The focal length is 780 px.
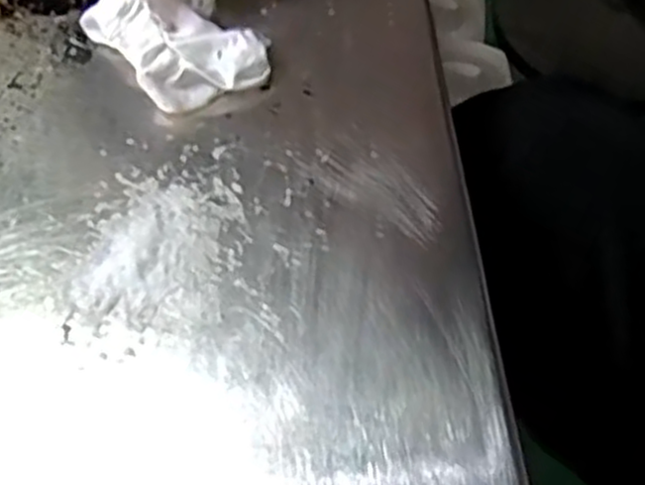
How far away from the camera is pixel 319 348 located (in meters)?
0.271

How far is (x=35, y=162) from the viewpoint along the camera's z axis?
320 millimetres

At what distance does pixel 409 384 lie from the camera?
0.865 ft

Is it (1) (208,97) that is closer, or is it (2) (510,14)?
(1) (208,97)

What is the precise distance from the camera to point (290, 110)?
0.322 metres

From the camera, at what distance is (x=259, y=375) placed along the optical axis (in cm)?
26.9

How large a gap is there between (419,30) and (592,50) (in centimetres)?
96.6

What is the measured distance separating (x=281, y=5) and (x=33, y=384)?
0.191 metres

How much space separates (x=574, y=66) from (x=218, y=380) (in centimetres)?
108.0

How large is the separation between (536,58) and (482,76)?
1.043 feet

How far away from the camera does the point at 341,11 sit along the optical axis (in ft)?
1.138

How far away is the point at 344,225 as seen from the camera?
29.4 cm

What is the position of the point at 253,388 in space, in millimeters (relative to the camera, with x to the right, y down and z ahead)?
(-23, 49, 268)

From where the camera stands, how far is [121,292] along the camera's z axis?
0.941 ft

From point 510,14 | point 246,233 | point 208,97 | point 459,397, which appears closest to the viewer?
point 459,397

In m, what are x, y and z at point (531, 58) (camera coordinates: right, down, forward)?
(0.336, -0.297, 1.226)

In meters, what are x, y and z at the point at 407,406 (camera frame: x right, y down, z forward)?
(0.028, 0.054, 0.260)

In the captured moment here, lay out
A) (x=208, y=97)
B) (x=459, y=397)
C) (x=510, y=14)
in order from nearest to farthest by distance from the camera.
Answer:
1. (x=459, y=397)
2. (x=208, y=97)
3. (x=510, y=14)

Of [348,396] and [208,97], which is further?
[208,97]

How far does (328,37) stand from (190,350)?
15.0cm

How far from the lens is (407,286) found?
28.1 cm

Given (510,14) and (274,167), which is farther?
(510,14)

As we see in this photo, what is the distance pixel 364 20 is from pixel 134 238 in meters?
0.140
